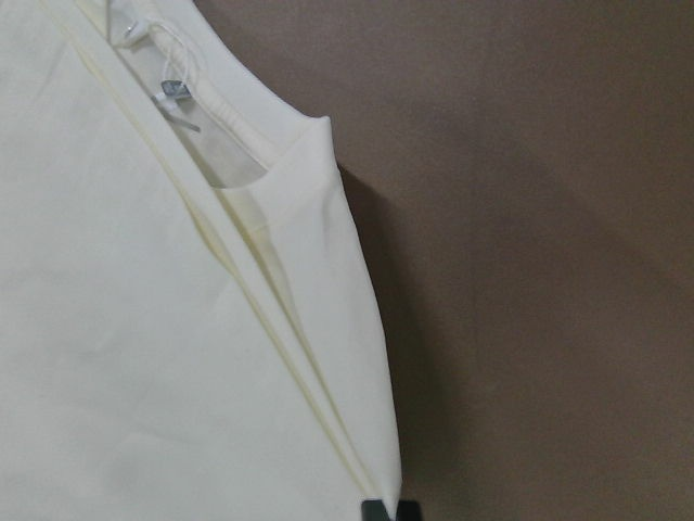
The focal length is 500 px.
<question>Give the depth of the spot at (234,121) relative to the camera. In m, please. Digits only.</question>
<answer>0.237</answer>
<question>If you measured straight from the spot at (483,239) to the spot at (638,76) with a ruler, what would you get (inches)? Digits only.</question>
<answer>3.4</answer>
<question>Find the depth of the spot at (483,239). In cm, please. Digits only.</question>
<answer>21.3</answer>
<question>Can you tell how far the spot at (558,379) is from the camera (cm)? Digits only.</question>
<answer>20.8</answer>
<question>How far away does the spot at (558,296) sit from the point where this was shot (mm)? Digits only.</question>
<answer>207</answer>
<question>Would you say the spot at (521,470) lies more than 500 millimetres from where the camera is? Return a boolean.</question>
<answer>false</answer>
